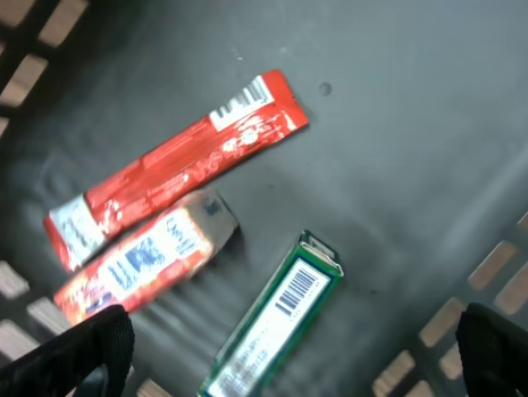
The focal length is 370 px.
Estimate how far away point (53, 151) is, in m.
0.205
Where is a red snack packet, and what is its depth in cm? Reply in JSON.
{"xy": [262, 116], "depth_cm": 19.4}
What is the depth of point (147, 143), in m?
0.202
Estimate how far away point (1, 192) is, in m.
0.202
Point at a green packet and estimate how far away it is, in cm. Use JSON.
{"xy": [271, 327], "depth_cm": 17.6}
